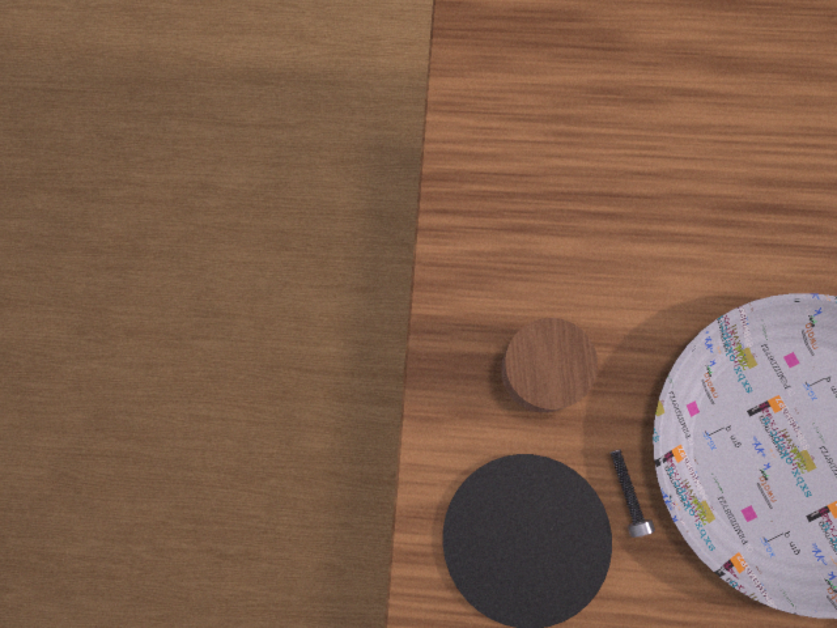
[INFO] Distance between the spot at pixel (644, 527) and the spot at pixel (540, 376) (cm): 11.1 cm
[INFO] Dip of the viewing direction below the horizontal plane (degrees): 80°
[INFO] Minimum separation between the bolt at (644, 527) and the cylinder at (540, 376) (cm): 3.7 cm
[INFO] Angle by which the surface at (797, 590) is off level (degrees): 36°
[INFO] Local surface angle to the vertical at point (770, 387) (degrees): 90°
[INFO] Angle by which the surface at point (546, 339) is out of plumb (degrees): 90°
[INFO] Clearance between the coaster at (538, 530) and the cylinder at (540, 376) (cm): 2.6 cm
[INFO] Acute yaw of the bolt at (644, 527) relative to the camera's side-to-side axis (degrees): 74°
